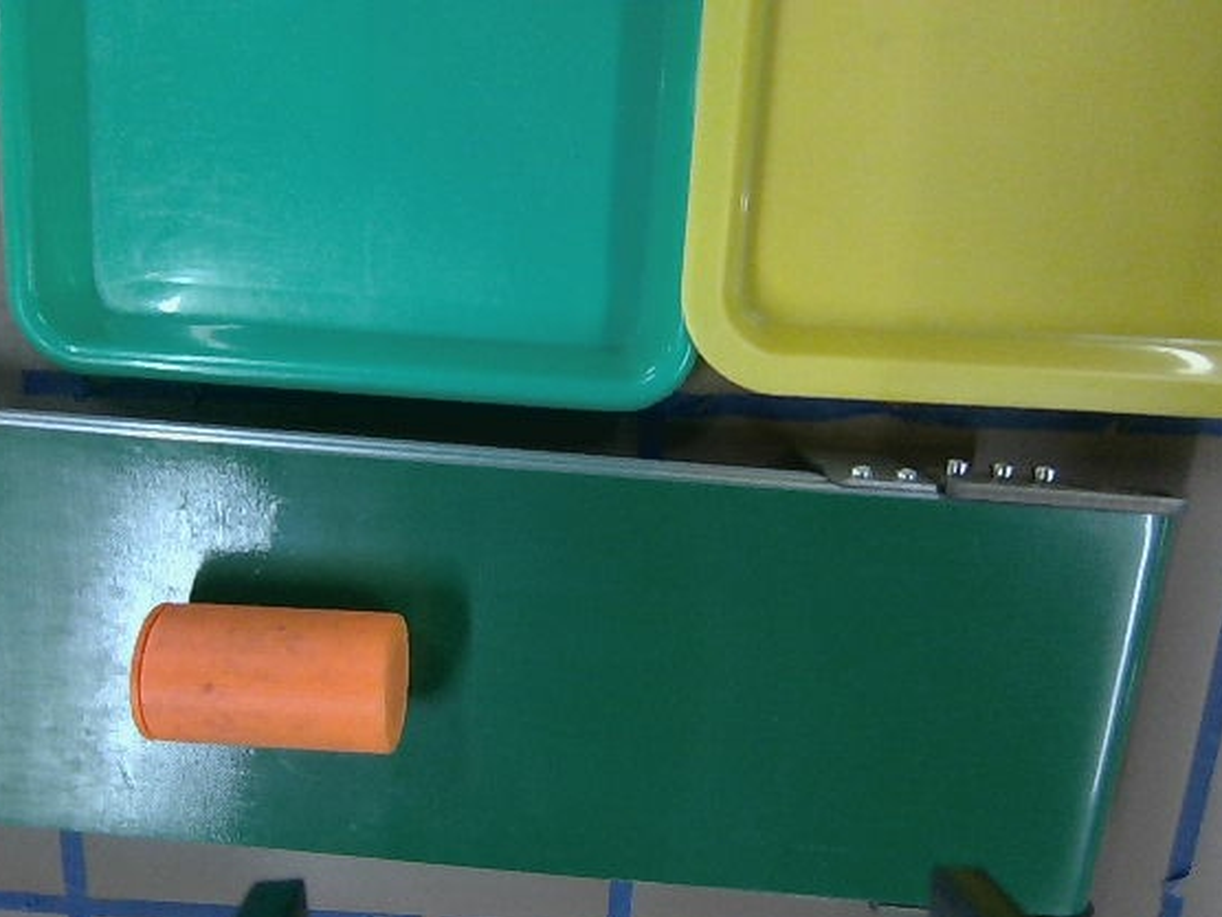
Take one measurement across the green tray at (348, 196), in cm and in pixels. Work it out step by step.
Physical size ≈ 24.2 cm
Opposite edges: (5, 204), (684, 204)
Size in the image = 684 - 5 = 679 px
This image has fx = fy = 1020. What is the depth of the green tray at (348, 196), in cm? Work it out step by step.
Depth = focal length × physical size / size in the image = 1020 × 24.2 / 679 = 36.4 cm
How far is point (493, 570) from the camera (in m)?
0.341
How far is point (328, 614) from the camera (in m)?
0.338
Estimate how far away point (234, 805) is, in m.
0.368
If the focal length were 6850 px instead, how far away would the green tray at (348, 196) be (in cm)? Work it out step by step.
Depth = focal length × physical size / size in the image = 6850 × 24.2 / 679 = 244.1 cm
